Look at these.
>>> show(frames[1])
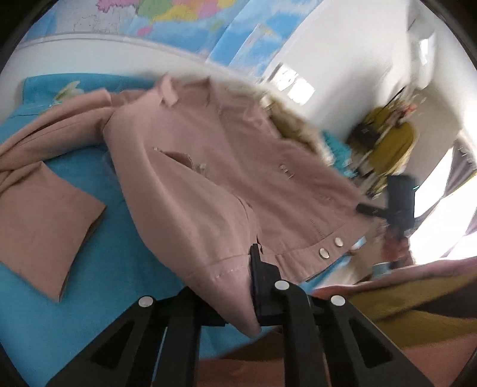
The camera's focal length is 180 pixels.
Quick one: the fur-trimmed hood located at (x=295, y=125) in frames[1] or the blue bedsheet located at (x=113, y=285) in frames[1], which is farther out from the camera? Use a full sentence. Between the fur-trimmed hood located at (x=295, y=125) in frames[1] and the blue bedsheet located at (x=113, y=285) in frames[1], the one that lies farther from the camera is the fur-trimmed hood.
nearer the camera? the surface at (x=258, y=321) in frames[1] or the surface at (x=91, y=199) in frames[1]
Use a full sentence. Depth-wise, of the surface at (x=258, y=321) in frames[1] and the surface at (x=91, y=199) in frames[1], the nearer is the surface at (x=258, y=321) in frames[1].
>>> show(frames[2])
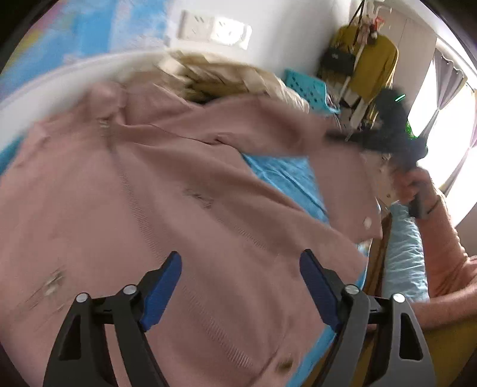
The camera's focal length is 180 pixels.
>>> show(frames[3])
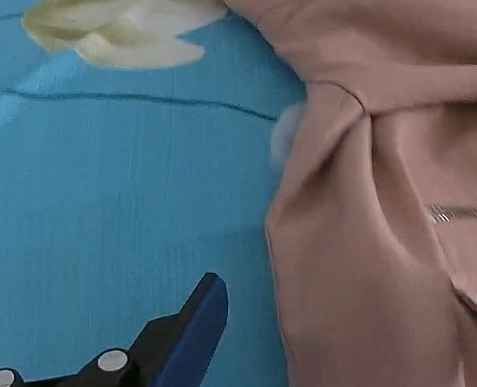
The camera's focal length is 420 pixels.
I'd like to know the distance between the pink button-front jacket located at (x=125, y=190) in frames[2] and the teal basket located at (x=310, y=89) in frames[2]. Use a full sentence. The actual distance between the pink button-front jacket located at (x=125, y=190) in frames[2] and the teal basket located at (x=310, y=89) in frames[2] is close to 77.4 cm.
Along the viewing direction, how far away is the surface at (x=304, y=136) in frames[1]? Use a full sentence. The image puts the surface at (x=304, y=136) in frames[1] at a depth of 51.1 cm.
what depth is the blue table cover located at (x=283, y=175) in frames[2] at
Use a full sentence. The image puts the blue table cover located at (x=283, y=175) in frames[2] at a depth of 31.0 cm.
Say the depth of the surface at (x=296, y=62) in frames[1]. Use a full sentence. As far as I can tell, the surface at (x=296, y=62) in frames[1] is 49.1 cm from the camera.
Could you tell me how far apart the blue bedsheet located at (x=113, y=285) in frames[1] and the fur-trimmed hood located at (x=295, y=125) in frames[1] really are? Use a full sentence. The actual distance between the blue bedsheet located at (x=113, y=285) in frames[1] and the fur-trimmed hood located at (x=295, y=125) in frames[1] is close to 57.5 cm.
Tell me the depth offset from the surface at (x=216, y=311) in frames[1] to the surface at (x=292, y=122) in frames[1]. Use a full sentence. The distance from the camera to the surface at (x=292, y=122) in frames[1] exceeds that to the surface at (x=216, y=311) in frames[1] by 44.0 cm.
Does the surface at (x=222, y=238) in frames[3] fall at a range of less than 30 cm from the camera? yes
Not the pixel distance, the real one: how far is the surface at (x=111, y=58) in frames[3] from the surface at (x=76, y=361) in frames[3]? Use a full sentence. The estimated distance from the surface at (x=76, y=361) in frames[3] to the surface at (x=111, y=58) in frames[3] is 16.0 cm.
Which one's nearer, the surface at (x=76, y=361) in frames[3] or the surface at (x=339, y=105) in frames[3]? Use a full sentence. Comparing how far the surface at (x=76, y=361) in frames[3] and the surface at (x=339, y=105) in frames[3] are from the camera, the nearer is the surface at (x=76, y=361) in frames[3].
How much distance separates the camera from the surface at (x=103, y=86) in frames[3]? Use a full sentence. The range from the camera to the surface at (x=103, y=86) in frames[3] is 20.9 cm.
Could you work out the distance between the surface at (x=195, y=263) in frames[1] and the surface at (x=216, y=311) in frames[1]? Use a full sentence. Measured point to point, the surface at (x=195, y=263) in frames[1] and the surface at (x=216, y=311) in frames[1] are 2.3 cm apart.
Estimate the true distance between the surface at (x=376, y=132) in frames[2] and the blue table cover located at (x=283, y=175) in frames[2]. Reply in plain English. Straight-line distance, the surface at (x=376, y=132) in frames[2] to the blue table cover located at (x=283, y=175) in frames[2]: 17.5 cm.
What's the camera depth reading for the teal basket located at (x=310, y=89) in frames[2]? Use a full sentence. The distance from the camera to the teal basket located at (x=310, y=89) in frames[2] is 61.8 cm.
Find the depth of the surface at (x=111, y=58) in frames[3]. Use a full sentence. The z-distance from the camera to the surface at (x=111, y=58) in frames[3] is 22.3 cm.
